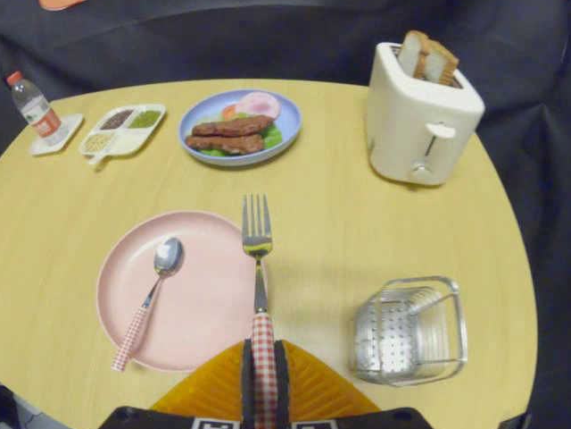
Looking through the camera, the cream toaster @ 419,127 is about 12in away.
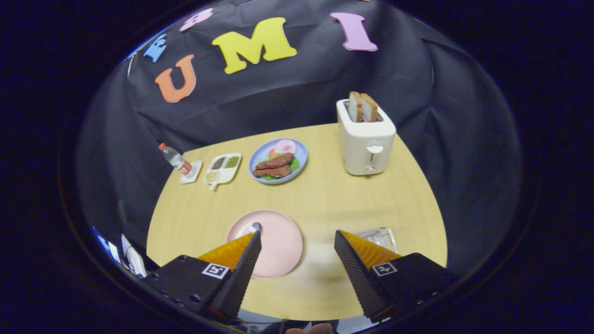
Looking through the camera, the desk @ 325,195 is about 16in away.
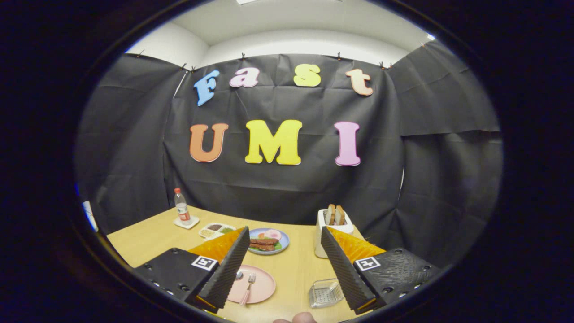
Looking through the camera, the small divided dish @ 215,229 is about 21in away.
